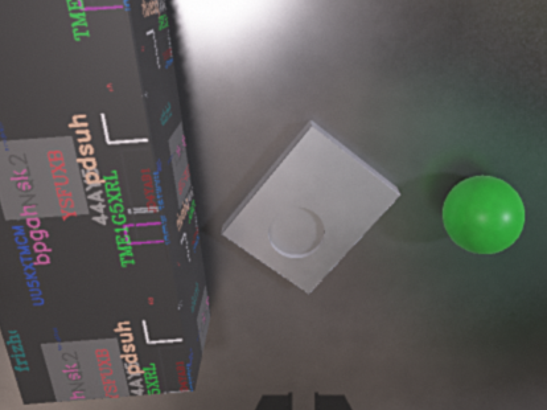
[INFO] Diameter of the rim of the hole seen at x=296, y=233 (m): 0.032
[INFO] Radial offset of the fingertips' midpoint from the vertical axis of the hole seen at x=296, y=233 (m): 0.030
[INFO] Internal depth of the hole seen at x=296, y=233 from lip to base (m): 0.004
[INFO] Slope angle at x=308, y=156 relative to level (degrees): 0
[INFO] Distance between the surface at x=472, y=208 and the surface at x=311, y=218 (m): 0.088
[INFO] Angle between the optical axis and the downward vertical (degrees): 23
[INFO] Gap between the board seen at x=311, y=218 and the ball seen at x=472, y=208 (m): 0.024
